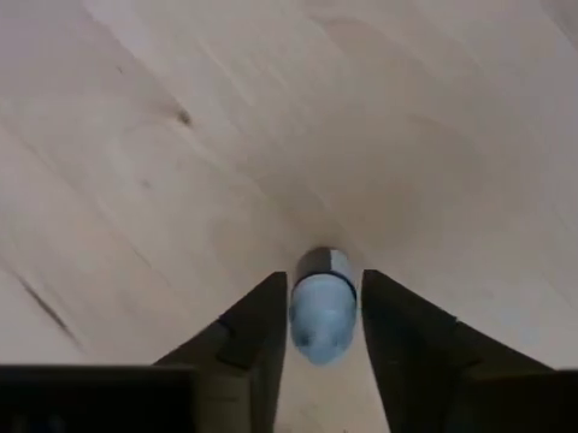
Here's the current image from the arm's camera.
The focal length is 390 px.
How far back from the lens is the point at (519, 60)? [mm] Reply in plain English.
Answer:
The point at (519, 60) has a depth from the camera of 108 mm.
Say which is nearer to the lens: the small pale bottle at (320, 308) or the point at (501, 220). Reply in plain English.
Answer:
Between the small pale bottle at (320, 308) and the point at (501, 220), the one more in the foreground is the small pale bottle at (320, 308).
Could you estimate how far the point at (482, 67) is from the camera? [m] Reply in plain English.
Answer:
The camera is separated from the point at (482, 67) by 0.110 m.
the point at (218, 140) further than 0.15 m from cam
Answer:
no
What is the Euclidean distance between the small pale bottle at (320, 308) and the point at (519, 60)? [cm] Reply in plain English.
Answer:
Between the small pale bottle at (320, 308) and the point at (519, 60), the distance is 8.8 cm.
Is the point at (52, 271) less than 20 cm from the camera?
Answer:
yes
